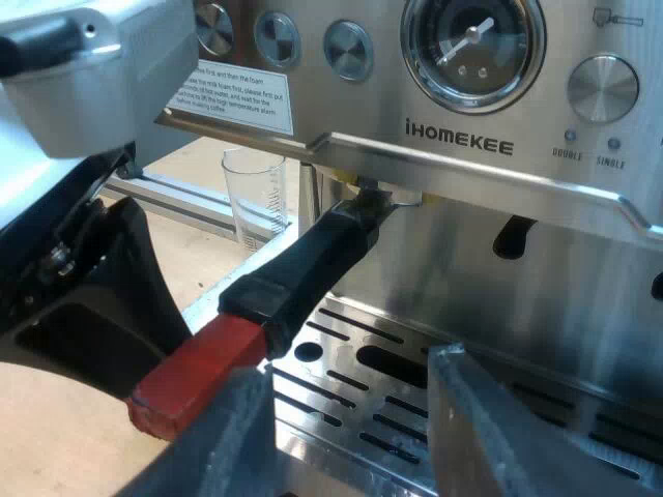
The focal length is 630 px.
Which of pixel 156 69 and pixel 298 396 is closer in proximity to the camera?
pixel 156 69

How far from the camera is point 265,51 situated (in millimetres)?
241

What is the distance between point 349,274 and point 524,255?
0.420 ft

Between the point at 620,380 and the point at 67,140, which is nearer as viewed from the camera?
the point at 67,140

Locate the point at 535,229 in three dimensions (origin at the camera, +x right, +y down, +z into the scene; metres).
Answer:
(0.106, -0.017, 0.345)

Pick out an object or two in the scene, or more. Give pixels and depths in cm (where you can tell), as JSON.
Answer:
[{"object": "drip tray", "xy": [414, 414], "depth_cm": 36.6}, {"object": "measuring glass", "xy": [254, 197]}]

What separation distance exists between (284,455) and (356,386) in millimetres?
60

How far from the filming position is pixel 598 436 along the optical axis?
349 mm

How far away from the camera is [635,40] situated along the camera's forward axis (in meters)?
0.173

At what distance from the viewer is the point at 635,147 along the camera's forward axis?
0.188 meters

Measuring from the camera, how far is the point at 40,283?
18.2 centimetres

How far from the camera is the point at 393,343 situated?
414 millimetres

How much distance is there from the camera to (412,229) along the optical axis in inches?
15.34

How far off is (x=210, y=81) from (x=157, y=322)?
11.1 cm

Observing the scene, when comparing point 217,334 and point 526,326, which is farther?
point 526,326

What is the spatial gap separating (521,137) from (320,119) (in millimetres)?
78

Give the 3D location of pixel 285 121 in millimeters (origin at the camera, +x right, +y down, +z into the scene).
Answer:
(-22, -56, 254)

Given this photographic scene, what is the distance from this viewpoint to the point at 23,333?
192mm
